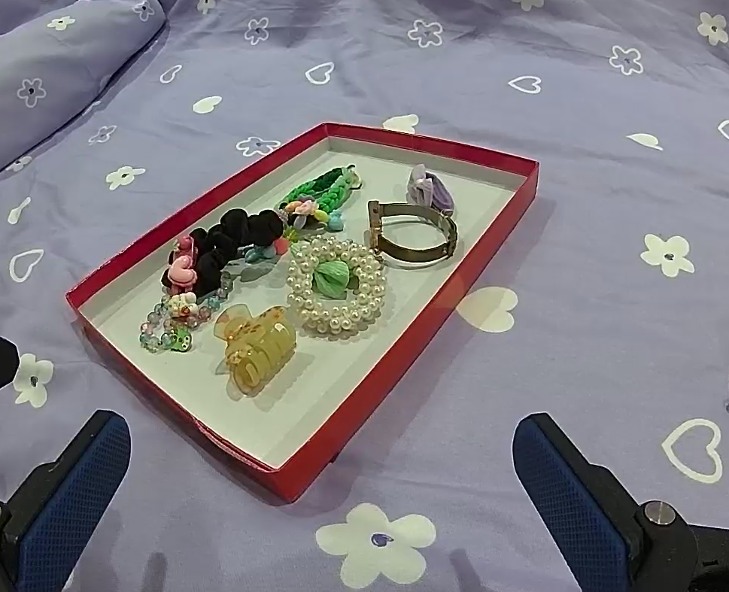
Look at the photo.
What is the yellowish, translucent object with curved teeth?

A hair claw clip

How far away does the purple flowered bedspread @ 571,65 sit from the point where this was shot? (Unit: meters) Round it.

0.44

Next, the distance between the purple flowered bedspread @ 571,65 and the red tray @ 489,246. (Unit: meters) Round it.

0.32

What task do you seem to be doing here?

Possibly picking up or sorting hair accessories

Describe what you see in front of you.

A shallow box with red sides and a white inside sits on purple fabric printed with white flowers and hearts. It holds a mix of accessories, including a ring of pearl-like beads, a claw clip, black and green hair ties and a brownish band-shaped item. Your two gripper fingers are visible at the lower left and right edges.

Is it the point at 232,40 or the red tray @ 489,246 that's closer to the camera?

red tray @ 489,246

